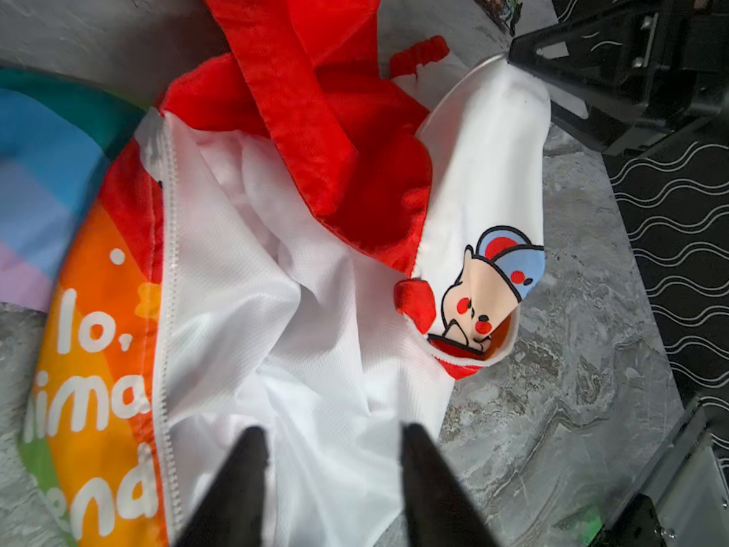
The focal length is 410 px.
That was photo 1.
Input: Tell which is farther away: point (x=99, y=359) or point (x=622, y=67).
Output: Point (x=622, y=67)
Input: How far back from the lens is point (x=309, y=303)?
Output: 23.6 centimetres
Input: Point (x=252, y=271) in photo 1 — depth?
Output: 21.5 centimetres
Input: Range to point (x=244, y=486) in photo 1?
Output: 7.8 centimetres
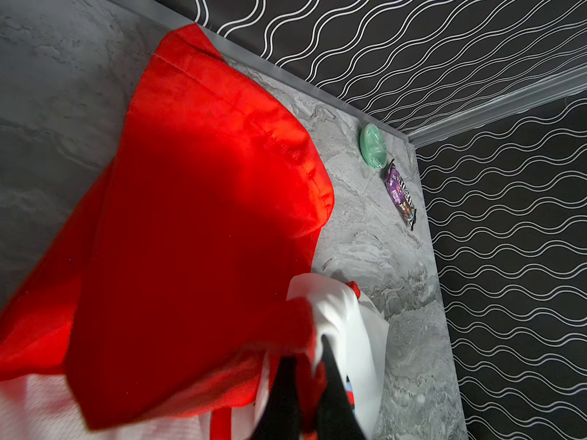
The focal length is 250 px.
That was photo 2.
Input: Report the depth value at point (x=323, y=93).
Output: 38.9 centimetres
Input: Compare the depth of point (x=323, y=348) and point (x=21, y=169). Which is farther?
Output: Point (x=21, y=169)
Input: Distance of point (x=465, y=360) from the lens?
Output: 58.8 centimetres
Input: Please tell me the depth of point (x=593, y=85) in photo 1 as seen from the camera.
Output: 22.7 centimetres
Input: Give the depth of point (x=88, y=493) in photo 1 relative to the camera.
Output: 19.7 centimetres
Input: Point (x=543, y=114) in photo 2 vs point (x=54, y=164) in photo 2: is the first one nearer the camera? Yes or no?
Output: No
